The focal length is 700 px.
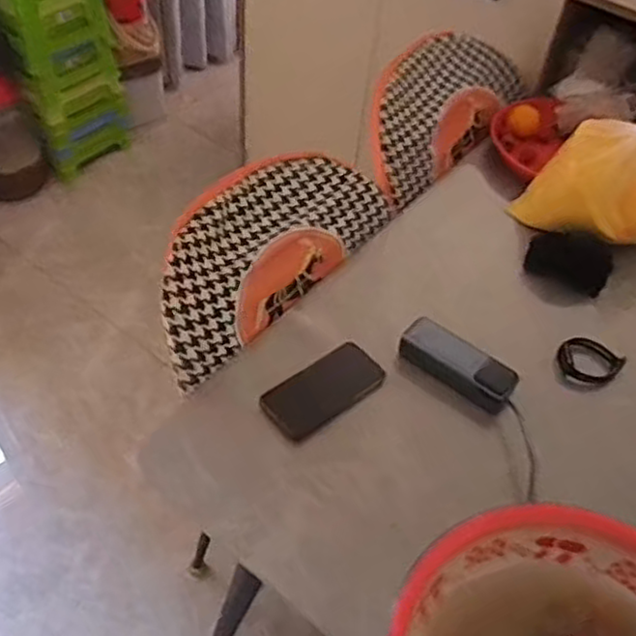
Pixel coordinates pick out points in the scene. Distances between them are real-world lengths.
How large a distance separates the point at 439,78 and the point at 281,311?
1.918 feet

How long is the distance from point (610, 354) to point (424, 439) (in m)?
0.322

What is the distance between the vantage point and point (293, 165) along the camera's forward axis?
1074 millimetres

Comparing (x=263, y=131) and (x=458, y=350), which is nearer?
(x=458, y=350)

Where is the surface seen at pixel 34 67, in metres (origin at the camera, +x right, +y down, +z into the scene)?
(-0.868, -0.764, 2.154)

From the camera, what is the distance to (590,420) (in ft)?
3.084

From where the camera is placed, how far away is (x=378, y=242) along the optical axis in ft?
3.787

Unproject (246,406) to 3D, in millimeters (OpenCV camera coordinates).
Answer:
(-93, 116, 906)

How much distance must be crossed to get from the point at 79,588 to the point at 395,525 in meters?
0.972

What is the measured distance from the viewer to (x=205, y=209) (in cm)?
97.6

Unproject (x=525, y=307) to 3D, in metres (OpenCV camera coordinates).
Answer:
(0.314, -0.014, 1.068)

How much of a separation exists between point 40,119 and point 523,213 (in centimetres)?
169.3

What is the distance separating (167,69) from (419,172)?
5.900ft

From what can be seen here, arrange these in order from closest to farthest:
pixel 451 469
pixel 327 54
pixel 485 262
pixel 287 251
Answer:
pixel 451 469, pixel 287 251, pixel 485 262, pixel 327 54

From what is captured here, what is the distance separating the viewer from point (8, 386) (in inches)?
72.28

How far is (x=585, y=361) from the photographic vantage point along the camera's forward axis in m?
0.999

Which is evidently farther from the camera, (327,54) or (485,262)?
(327,54)

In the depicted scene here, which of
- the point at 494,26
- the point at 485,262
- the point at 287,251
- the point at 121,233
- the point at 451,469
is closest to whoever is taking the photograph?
the point at 451,469

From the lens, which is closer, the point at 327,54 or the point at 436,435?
the point at 436,435

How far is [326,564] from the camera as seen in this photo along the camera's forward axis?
0.788 metres

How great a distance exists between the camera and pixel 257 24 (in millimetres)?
1797

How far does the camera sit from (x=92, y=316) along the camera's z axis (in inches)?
80.53

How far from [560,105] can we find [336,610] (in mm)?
1047
